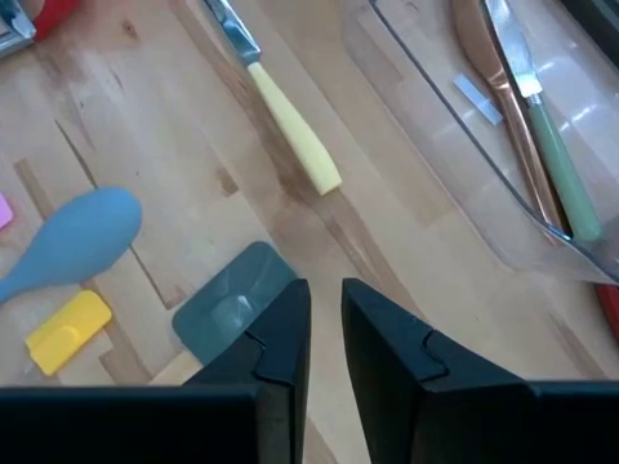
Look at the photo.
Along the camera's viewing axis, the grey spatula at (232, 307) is 28cm out.
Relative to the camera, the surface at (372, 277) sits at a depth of 29cm.
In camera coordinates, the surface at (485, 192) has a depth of 29cm.
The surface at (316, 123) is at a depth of 30cm.
